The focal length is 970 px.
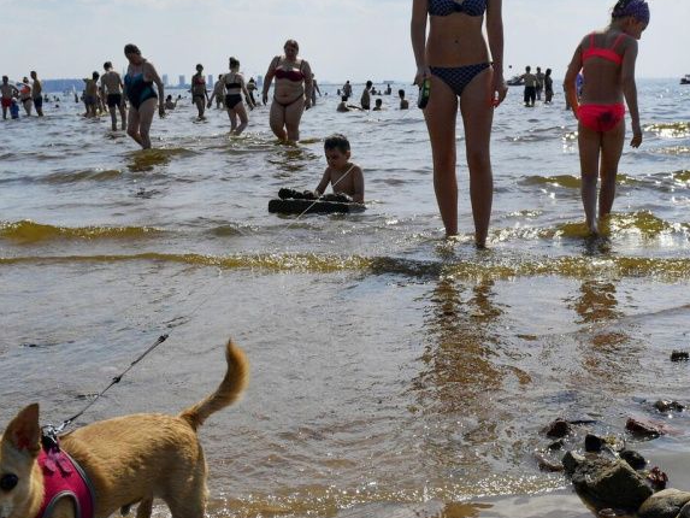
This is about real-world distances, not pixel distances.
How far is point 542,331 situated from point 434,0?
131 inches

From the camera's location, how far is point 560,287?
7.12 metres

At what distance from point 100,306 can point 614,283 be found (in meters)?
3.78

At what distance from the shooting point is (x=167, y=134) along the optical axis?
28457 millimetres

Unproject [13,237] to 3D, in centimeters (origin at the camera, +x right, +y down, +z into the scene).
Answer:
(-343, -22, 1011)

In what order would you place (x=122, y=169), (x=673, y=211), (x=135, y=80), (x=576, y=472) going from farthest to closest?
(x=135, y=80), (x=122, y=169), (x=673, y=211), (x=576, y=472)

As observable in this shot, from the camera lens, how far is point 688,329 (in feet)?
19.2

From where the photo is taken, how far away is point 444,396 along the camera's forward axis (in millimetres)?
4643

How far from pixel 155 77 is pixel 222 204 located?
10043 millimetres

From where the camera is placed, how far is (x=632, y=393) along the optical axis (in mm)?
4653

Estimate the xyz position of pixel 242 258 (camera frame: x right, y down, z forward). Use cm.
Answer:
(-89, -1, 850)

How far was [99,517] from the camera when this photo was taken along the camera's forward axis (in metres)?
3.08

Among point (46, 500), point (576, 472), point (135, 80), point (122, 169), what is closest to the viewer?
point (46, 500)

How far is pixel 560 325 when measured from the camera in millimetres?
5952

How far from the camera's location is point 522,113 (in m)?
40.4

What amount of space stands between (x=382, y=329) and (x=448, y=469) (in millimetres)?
2215

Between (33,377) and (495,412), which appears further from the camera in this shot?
(33,377)

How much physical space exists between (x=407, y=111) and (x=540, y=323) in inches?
1558

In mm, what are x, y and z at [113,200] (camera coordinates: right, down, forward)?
(-3121, -790, 13167)

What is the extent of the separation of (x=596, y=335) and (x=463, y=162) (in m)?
10.8

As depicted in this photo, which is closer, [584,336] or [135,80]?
[584,336]

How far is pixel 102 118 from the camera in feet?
139
